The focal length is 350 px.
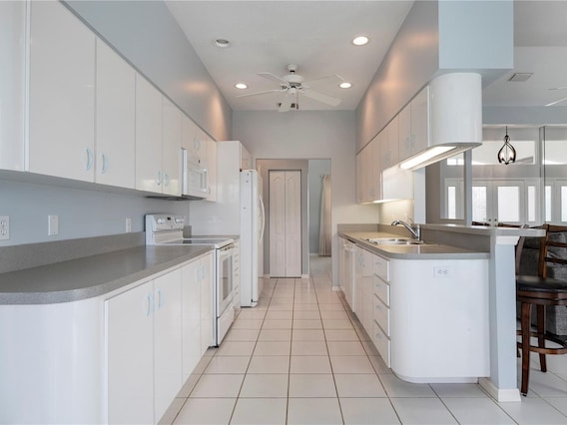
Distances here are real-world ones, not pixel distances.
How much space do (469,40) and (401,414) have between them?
7.97 feet

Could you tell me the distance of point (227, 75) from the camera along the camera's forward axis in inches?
169

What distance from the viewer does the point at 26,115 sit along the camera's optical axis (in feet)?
4.29

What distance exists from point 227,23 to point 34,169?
2.39 m

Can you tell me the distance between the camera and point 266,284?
6.00 m

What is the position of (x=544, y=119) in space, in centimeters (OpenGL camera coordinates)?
(435, 155, -561)

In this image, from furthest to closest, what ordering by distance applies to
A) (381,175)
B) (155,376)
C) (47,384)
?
(381,175)
(155,376)
(47,384)

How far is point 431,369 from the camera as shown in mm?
2202

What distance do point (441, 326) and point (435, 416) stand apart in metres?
0.52

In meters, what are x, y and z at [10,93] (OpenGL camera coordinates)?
(-0.96, 0.42, -1.25)

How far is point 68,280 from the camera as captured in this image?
1.35 m

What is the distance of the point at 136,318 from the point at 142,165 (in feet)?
3.74

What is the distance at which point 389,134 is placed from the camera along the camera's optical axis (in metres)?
3.50

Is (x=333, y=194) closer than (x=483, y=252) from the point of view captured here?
No

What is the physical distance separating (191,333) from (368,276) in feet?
5.07

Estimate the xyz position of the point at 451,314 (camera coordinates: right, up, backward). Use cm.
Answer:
(109, -67, -221)

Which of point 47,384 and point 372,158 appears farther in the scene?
point 372,158

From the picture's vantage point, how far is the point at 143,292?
5.17 ft

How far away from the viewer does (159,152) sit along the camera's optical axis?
2.59 meters

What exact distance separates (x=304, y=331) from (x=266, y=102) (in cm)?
336

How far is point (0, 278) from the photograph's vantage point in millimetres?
1399

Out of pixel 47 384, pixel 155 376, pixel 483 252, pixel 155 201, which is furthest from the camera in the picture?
pixel 155 201

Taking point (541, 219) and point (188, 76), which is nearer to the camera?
point (188, 76)
